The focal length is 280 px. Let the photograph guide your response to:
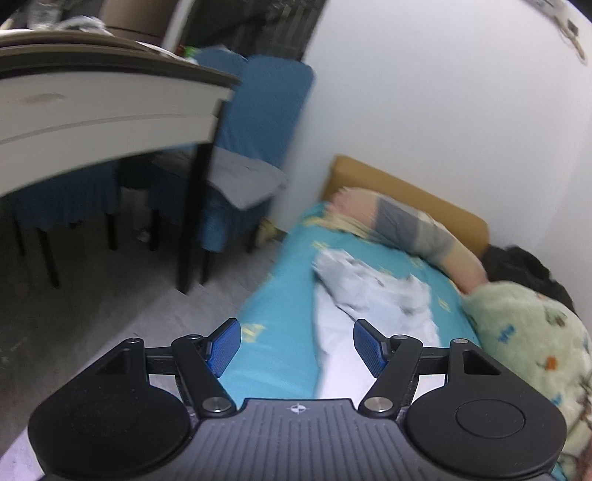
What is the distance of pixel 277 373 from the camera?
366mm

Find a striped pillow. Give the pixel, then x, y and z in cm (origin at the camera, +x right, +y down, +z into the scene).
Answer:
(407, 229), at (36.0, -9.3, 87.0)

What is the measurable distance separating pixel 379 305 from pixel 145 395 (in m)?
0.520

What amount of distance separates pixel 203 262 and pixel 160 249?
0.283 m

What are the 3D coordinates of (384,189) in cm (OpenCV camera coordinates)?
(36.2, -29.2, 111.4)

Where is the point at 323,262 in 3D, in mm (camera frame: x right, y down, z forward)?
(53, 11, 616)

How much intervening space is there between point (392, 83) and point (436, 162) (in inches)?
16.70

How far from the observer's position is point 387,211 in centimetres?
88.3

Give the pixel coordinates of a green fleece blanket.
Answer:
(533, 340)

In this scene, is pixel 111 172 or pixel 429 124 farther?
pixel 429 124

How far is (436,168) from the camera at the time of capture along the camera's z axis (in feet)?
3.728

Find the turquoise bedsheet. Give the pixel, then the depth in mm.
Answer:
[281, 326], 454 mm

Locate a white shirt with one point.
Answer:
[348, 318]

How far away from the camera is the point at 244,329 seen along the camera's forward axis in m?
0.446

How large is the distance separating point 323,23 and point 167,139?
3.552 feet

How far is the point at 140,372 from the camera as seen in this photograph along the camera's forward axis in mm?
69

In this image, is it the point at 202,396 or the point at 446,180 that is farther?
the point at 446,180

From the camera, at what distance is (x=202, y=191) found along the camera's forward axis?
0.777m

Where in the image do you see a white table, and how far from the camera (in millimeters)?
[93, 111], 284 millimeters

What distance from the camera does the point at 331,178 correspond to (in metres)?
1.140

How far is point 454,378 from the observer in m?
0.066

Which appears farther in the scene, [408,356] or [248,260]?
[248,260]
